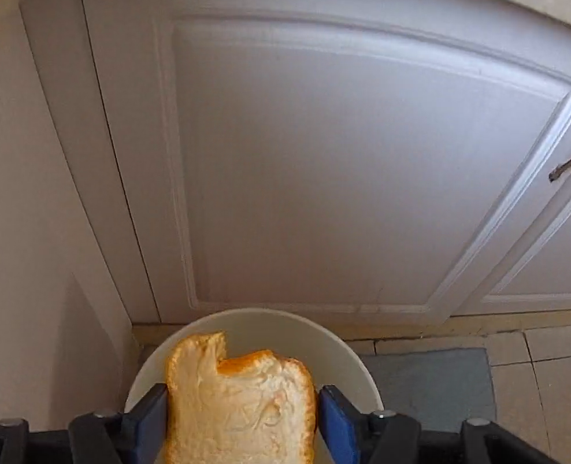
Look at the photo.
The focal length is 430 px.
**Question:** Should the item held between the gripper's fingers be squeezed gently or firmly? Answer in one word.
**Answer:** Gently

**Question:** How far away does pixel (121, 368) sit from the point where this was shot? I need it in mm. A rough figure will do.
**Answer:** 661 millimeters.

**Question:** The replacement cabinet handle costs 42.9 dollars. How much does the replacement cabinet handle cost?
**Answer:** 42.9 dollars

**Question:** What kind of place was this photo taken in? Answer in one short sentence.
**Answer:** It looks like a kitchen with pale cabinets and a tiled floor.

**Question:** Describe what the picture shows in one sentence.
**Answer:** A gripper holds what looks like a slice of bread with a piece missing from its top edge, above a round white container in front of pale cabinet doors.

